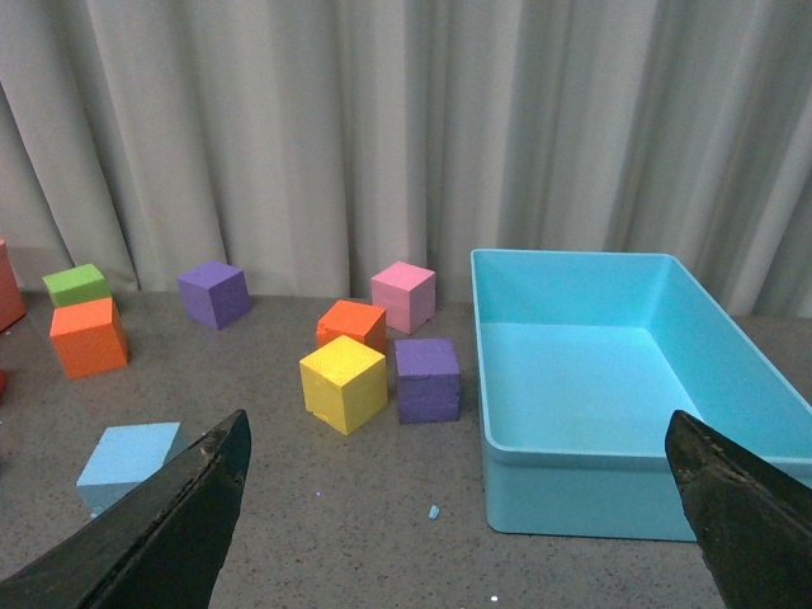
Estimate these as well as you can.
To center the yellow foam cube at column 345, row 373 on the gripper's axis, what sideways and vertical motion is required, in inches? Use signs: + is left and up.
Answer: +2.5, -8.2
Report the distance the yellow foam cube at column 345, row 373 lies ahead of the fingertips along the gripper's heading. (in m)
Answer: 0.292
